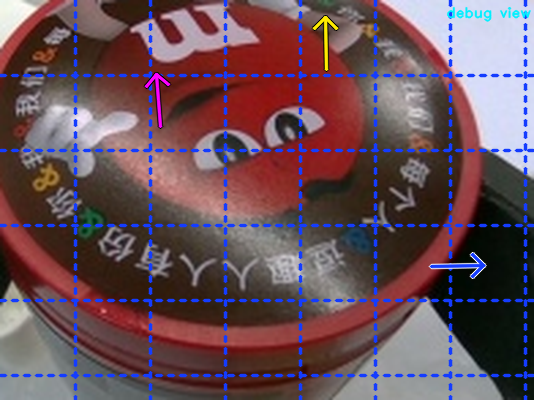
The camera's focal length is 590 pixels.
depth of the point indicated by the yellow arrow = 9.2 centimetres.
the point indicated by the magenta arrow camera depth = 8.0 centimetres.
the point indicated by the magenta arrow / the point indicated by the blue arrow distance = 5.1 centimetres.
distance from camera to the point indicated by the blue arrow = 8.4 centimetres.
